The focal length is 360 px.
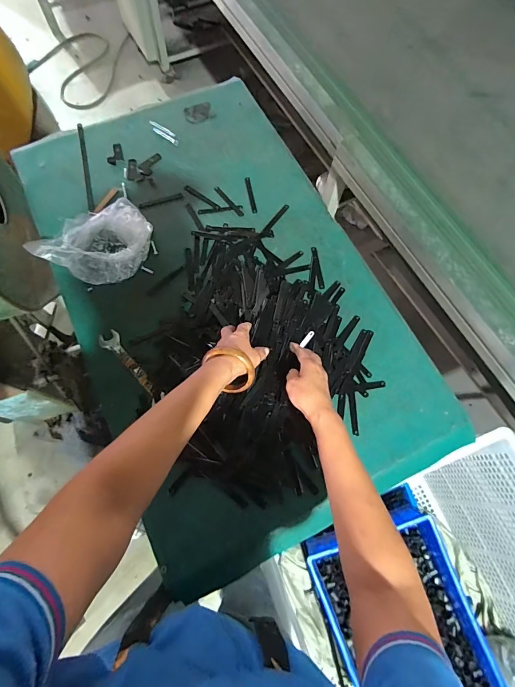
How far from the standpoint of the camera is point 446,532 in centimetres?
127.0

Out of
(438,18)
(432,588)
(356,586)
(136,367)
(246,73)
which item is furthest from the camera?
(246,73)

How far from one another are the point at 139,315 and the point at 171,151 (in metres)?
0.440

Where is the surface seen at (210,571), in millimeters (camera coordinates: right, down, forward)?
(-76, 368, 575)

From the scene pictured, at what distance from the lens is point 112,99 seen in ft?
6.935

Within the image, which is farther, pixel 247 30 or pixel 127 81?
pixel 127 81

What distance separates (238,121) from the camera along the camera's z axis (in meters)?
0.880

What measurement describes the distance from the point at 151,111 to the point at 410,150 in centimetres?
68.9

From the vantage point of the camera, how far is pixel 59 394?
1.035 meters

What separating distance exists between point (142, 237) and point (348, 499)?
602mm

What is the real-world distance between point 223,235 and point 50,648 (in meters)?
0.716

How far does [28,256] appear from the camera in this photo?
28.29 inches

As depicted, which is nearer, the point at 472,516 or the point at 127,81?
the point at 472,516

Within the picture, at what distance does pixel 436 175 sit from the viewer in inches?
35.80

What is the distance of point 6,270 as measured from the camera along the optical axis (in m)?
0.603

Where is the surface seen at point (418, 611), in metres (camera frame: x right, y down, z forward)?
(0.158, 0.264, 0.350)

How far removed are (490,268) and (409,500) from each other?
2.523 ft

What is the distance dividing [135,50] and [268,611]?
276.2 centimetres

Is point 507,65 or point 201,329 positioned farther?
point 507,65

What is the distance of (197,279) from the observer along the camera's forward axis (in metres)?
0.751

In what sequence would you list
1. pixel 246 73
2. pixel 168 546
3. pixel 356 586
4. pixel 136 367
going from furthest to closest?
pixel 246 73 > pixel 136 367 > pixel 168 546 > pixel 356 586

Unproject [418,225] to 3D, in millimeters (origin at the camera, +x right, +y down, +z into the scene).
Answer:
(358, -262, 789)

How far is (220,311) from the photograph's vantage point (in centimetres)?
71.1
